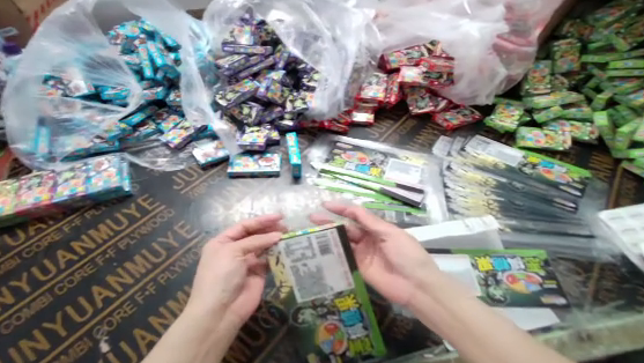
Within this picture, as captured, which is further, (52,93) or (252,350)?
(52,93)

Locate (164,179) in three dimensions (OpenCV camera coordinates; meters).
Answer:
(-0.258, -0.007, 0.593)

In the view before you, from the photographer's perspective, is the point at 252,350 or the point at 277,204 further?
the point at 277,204

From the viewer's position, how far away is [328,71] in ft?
1.88

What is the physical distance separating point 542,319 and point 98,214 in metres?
0.60

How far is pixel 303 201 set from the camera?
577mm

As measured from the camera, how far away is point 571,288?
523 mm

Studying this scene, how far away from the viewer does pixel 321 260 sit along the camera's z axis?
402 millimetres

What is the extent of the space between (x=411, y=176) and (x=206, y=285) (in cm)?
38.3

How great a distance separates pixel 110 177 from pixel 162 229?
135 mm

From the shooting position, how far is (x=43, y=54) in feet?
1.47

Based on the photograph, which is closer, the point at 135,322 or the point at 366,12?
the point at 135,322

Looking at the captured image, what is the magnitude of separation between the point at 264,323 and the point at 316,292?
10.9 centimetres

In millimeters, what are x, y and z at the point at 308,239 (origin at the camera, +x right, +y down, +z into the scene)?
(-15, 72, 392)

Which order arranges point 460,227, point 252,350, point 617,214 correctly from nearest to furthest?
point 252,350
point 460,227
point 617,214

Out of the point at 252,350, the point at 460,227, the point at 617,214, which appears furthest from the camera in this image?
the point at 617,214

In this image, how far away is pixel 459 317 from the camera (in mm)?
352

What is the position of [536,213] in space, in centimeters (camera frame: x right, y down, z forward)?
(30.6, 5.4, 57.2)

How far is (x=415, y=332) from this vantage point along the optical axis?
0.48 m

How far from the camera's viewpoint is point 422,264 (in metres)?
0.37

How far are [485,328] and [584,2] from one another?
743 mm

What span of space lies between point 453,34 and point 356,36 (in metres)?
0.16

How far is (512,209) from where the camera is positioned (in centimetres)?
57.2
